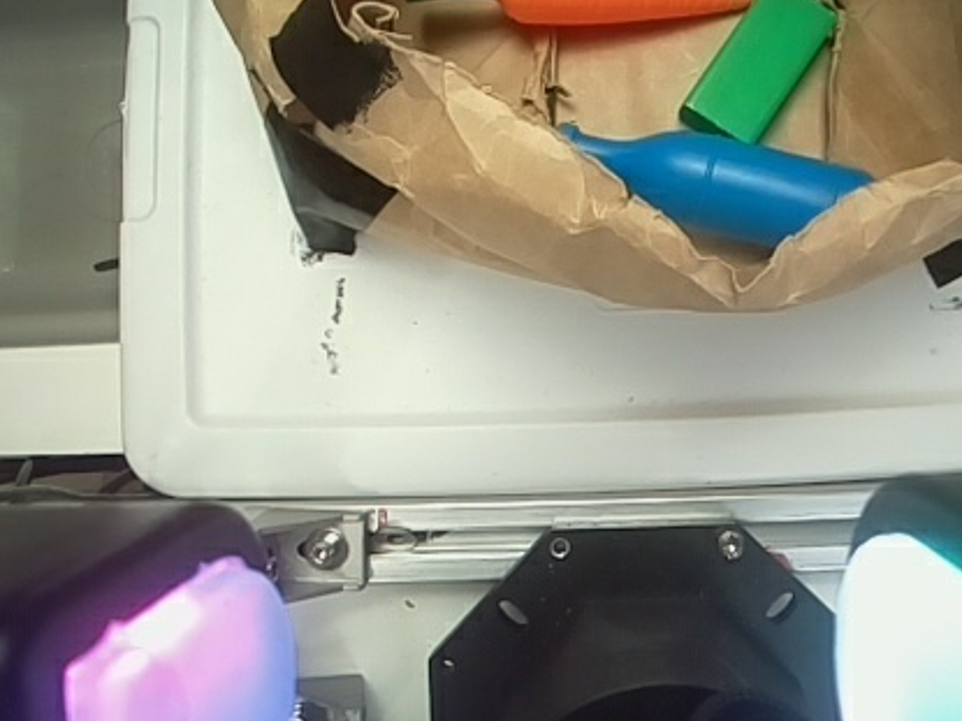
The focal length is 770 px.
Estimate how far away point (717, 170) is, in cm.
26.0
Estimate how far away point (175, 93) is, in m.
0.310
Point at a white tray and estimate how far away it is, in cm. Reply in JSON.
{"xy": [622, 386], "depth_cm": 28.9}
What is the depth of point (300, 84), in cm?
18.2
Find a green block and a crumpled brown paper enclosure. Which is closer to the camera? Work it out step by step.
Green block: at (759, 59), depth ≈ 27.5 cm
Crumpled brown paper enclosure: at (508, 188), depth ≈ 17.1 cm
Depths: 17.1 < 27.5
Closer to the camera: crumpled brown paper enclosure
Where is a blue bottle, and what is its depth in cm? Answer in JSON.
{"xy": [735, 184], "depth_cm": 25.9}
